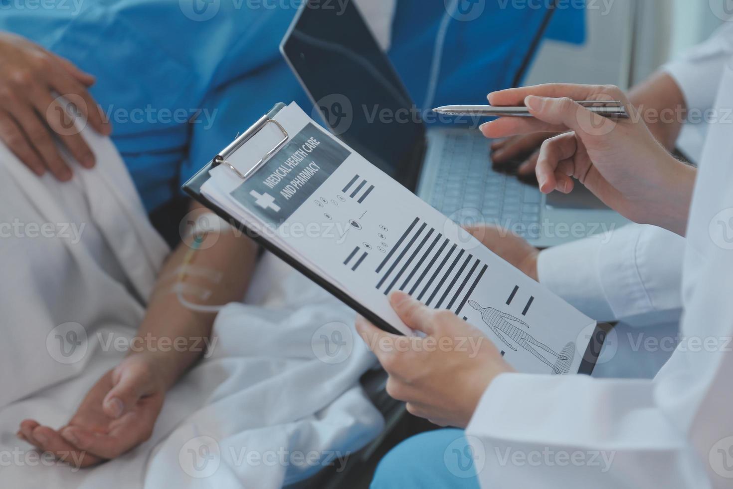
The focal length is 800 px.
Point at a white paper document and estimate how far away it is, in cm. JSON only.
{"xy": [391, 243], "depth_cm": 54.3}
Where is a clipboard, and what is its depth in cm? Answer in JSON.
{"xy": [297, 264], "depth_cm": 51.3}
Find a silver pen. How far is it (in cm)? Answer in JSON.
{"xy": [525, 112], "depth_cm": 58.1}
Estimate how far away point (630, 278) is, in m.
0.649
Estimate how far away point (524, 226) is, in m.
0.784
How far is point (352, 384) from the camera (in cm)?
71.3
